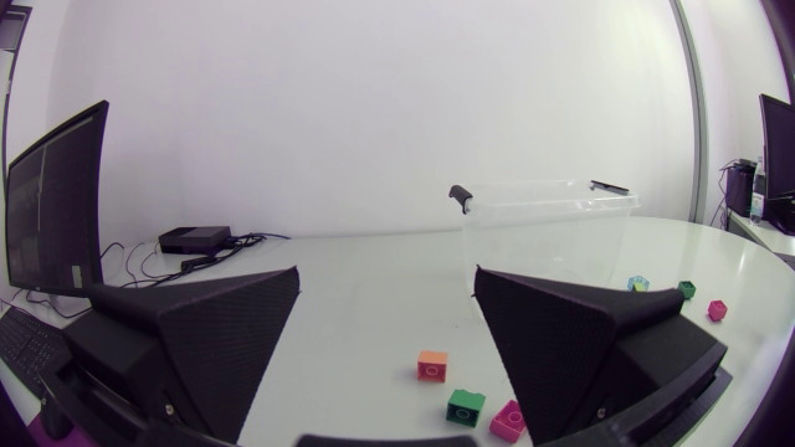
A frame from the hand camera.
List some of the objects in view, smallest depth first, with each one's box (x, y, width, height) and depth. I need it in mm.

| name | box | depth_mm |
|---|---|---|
| pink toy block | [489, 400, 36, 43] | 170 |
| green toy block | [446, 389, 40, 38] | 197 |
| pink toy block | [417, 351, 30, 31] | 264 |
| clear plastic bin | [450, 180, 190, 111] | 313 |
| black box | [159, 226, 72, 30] | 674 |

